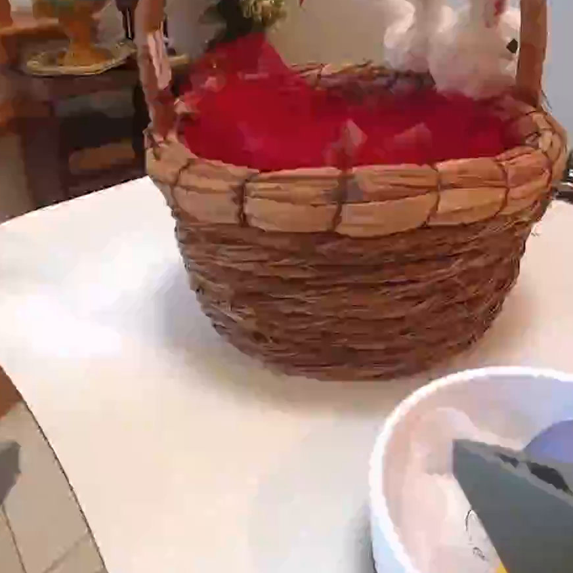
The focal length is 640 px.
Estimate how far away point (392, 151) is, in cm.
38.5
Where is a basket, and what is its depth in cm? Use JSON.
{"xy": [367, 272], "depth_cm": 30.0}
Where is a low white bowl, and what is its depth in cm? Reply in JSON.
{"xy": [431, 549], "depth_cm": 23.5}
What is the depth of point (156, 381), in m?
0.359
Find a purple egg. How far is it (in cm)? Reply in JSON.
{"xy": [571, 440], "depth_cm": 23.6}
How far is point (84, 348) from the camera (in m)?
0.386
